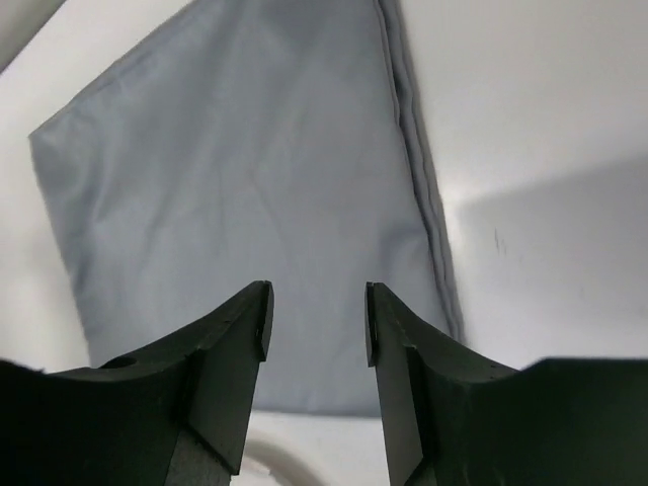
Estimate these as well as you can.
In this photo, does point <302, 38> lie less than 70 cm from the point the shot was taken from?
yes
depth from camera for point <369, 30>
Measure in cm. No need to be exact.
That's 26 cm.
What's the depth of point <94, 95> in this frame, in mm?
Maybe 424 mm.
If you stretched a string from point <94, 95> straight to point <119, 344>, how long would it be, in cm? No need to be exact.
Just about 29 cm.
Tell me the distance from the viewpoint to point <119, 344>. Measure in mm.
Around 481 mm.
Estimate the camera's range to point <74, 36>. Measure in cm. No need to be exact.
Close to 43 cm.
